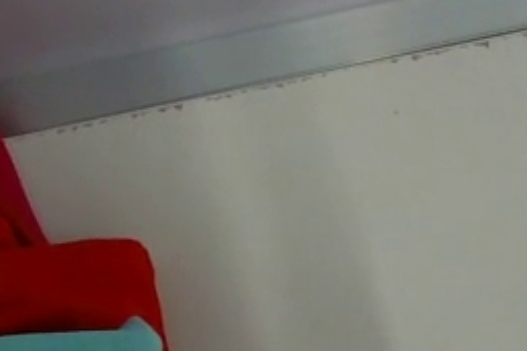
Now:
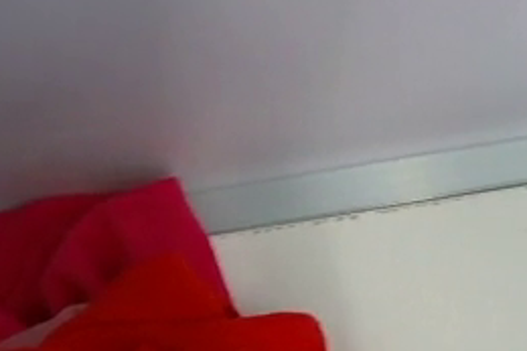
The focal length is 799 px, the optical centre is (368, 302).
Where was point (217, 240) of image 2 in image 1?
[15, 143]
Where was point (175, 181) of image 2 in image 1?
out of view
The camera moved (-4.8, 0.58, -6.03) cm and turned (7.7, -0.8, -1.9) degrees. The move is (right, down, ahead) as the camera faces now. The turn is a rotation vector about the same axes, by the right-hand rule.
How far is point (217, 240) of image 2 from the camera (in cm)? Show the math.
Match in image 1: (15, 143)
Lens distortion: small
With the camera's turn undone = (15, 143) rotated by (-7.7, 0.8, 1.9) degrees = (38, 242)
Disparity in x = 38 − 217 = -179 px
Pixels from centre = 38 − 368 = -330 px
Depth = (focal length × move right − pixels from centre × move ahead) ÷ disparity = (799 × (-4.8) − (-330) × (-6.03)) ÷ (-179) = (-3835.2 − 1989.9) ÷ (-179) = -5825.1 ÷ (-179) = 32.5 cm
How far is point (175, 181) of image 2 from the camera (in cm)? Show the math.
Match in image 1: out of view, so can't triangulate
Depth by eye ≈ 32.1 cm
